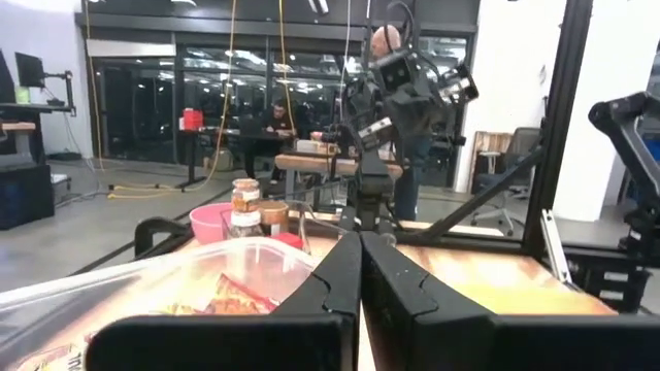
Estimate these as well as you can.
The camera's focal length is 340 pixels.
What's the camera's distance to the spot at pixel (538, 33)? 431.8 cm
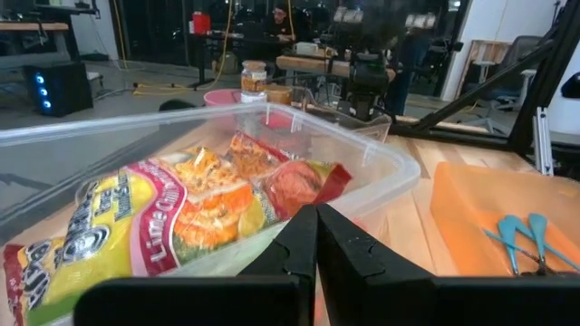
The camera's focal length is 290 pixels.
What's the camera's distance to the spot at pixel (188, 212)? 15.6 cm
